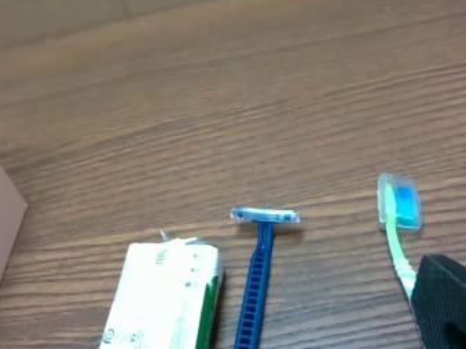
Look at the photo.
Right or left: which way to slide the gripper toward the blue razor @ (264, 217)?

right

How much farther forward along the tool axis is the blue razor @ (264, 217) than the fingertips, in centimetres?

16.1

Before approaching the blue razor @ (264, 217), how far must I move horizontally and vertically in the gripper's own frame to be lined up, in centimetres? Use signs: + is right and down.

(4.3, 10.5)

